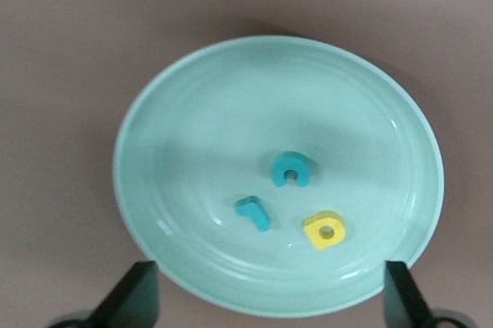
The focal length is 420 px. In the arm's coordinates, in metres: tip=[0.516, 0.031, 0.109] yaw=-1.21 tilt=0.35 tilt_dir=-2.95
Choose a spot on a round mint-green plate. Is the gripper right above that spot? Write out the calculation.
Round mint-green plate: pixel (203, 135)
Where the gripper would land: (291, 138)
Offset right in the image ≈ -0.056 m
Offset up in the image ≈ 0.002 m
Image right, in the arm's axes = (cos(yaw), sin(yaw)) = (cos(-1.21), sin(-1.21)) = (0.353, -0.936)
Image up, in the arm's axes = (-sin(yaw), cos(yaw)) = (0.936, 0.353)
Move = offset right · image right + offset up · image up = -0.056 · (0.353, -0.936) + 0.002 · (0.936, 0.353) = (-0.018, 0.053) m
Goal = tip + move = (0.516, 0.031) + (-0.018, 0.053) = (0.498, 0.084) m
Distance to move = √((-0.018)² + 0.053²) = 0.056 m
Lined up (within 0.02 m)? 0.056 ≥ 0.02, so no
